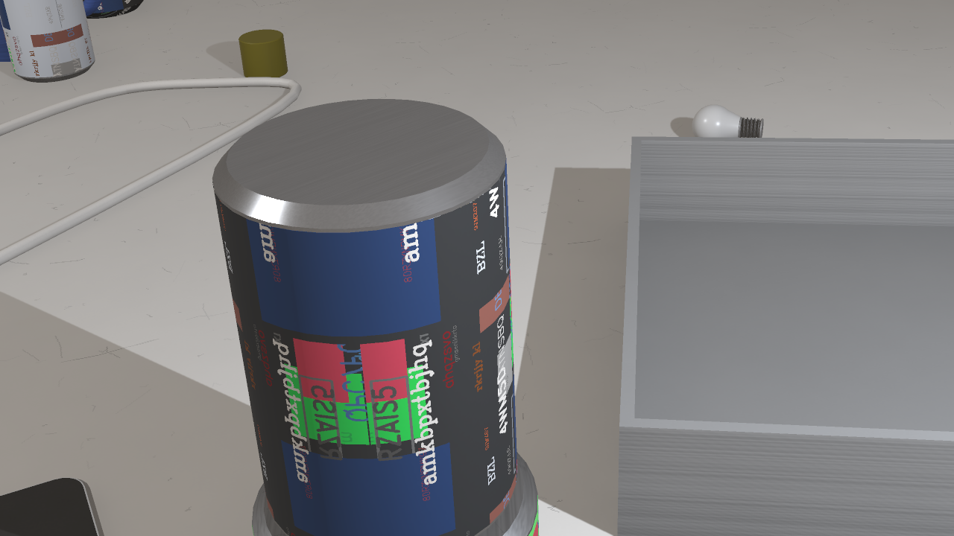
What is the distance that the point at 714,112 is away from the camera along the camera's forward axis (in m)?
0.628

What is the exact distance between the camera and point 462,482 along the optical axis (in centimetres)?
31.2

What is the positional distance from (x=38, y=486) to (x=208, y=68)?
44.3 cm

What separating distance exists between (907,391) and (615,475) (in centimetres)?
11.8

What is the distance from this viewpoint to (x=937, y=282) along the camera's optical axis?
0.501 m

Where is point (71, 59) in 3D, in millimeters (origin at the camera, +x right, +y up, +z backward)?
(-267, 138, -776)

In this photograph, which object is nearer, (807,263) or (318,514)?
(318,514)

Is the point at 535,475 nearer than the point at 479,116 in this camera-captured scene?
Yes

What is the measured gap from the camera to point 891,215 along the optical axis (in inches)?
21.46

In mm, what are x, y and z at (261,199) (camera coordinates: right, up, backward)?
(-50, 16, -275)

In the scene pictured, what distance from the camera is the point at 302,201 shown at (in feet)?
0.889

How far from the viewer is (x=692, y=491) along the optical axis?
14.37 inches

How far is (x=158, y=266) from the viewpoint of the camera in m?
0.551

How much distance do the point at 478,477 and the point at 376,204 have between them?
0.290 feet

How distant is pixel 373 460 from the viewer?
0.982ft

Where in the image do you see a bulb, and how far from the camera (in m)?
(724,123), 0.627 m

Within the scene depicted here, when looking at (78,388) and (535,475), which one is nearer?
(535,475)

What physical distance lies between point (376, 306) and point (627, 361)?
133mm
